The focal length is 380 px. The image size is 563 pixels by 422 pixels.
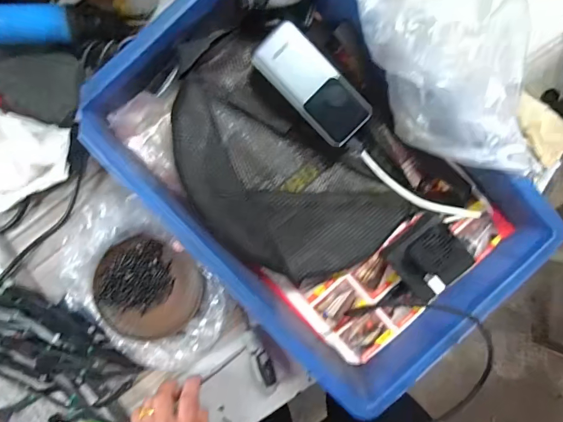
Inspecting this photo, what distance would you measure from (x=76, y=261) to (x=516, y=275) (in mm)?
456

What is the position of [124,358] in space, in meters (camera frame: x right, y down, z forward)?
(-0.184, 0.173, 0.444)

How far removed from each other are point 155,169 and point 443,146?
0.985ft

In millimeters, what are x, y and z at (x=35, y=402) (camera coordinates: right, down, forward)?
(-296, 231, 457)

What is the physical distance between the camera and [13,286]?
441 mm

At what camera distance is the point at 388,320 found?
44.9 cm

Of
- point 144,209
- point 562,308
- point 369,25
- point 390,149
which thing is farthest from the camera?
point 562,308

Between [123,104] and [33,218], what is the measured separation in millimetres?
185

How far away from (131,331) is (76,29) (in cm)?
31.4

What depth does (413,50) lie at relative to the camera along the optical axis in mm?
334

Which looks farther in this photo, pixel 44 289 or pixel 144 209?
pixel 44 289

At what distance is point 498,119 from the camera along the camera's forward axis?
34.6 cm

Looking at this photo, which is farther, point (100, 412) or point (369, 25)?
point (100, 412)

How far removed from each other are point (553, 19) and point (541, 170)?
18.5 cm

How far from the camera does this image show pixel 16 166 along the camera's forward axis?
388 mm

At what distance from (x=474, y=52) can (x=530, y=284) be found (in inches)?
42.57

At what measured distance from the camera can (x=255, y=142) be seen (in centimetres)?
41.7

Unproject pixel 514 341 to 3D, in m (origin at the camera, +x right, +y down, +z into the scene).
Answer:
(0.719, 0.403, 1.155)

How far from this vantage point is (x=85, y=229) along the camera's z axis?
396mm

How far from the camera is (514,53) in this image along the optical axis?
0.334m

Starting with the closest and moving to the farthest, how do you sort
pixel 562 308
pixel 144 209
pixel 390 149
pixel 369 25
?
pixel 369 25, pixel 144 209, pixel 390 149, pixel 562 308

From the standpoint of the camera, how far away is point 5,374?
1.488 feet
